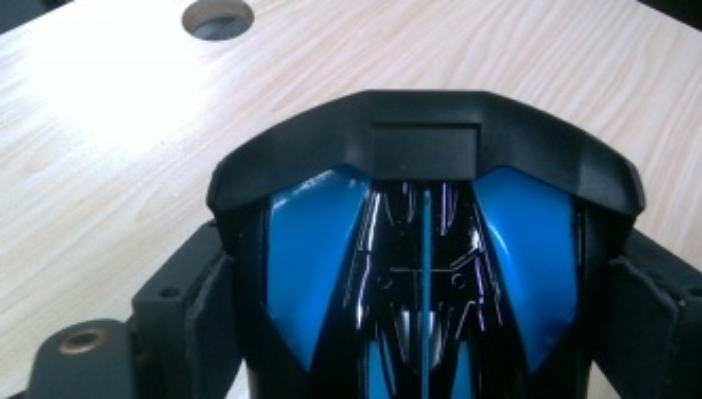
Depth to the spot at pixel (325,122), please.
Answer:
About 0.072m
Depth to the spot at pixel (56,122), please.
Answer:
About 0.270m
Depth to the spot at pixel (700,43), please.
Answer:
About 0.348m
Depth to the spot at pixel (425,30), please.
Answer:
About 0.334m
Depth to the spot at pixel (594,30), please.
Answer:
About 0.346m
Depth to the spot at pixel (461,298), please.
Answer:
About 0.071m
